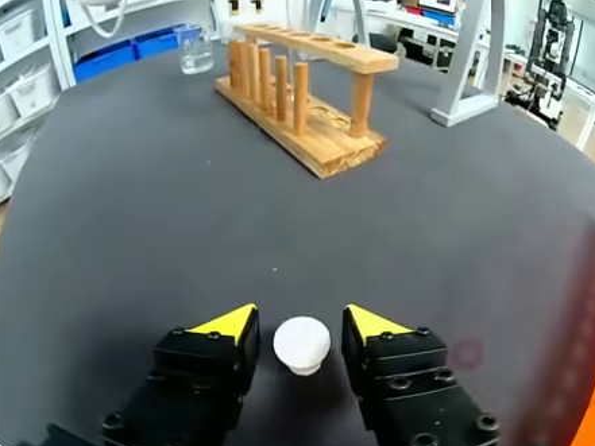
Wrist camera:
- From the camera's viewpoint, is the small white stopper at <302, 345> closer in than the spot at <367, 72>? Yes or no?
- Yes
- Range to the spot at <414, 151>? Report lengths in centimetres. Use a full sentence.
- The spot at <414, 151> lies at roughly 23.5 cm from the camera.
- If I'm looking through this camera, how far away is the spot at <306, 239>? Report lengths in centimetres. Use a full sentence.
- Along the camera's viewing axis, the spot at <306, 239> is 17.0 cm out.
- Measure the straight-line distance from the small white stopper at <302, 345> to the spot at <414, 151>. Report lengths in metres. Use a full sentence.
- The actual distance between the small white stopper at <302, 345> and the spot at <414, 151> is close to 0.202 m.
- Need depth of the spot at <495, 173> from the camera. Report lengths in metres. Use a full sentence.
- In camera coordinates, the spot at <495, 173> has a depth of 0.214 m.
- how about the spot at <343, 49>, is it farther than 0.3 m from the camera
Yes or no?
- No
